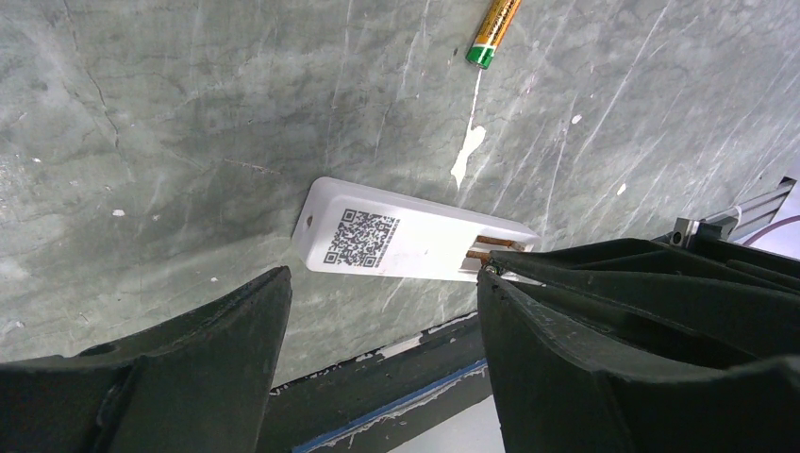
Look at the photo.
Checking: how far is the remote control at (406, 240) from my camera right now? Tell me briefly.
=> Roughly 18.4 centimeters.
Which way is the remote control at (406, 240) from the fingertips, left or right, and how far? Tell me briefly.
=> For the remote control at (406, 240): 0.9 centimeters right.
